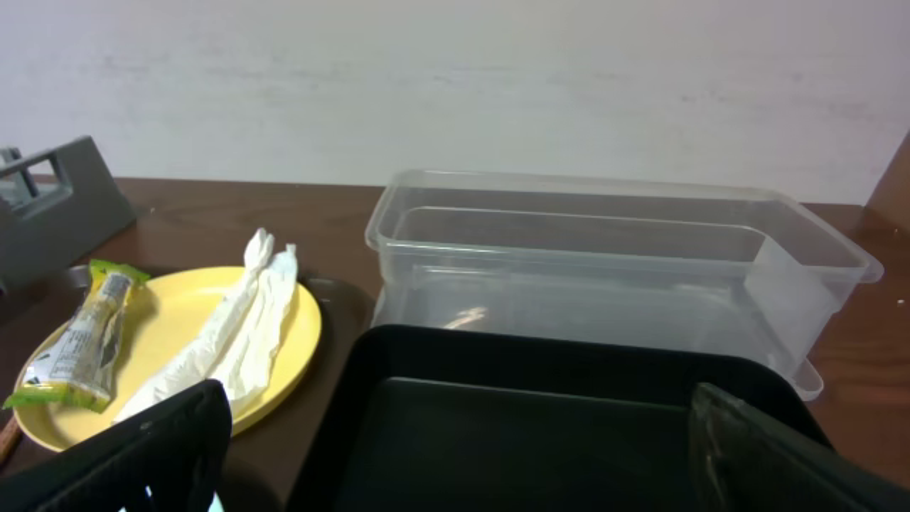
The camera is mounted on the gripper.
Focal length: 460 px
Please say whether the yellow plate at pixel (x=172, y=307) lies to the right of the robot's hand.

no

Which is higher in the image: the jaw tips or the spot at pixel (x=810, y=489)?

the jaw tips

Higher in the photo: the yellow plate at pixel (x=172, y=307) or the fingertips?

the yellow plate at pixel (x=172, y=307)

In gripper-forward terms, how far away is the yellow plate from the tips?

0.25 m

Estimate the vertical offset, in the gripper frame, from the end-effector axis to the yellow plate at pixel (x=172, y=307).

0.12 m down

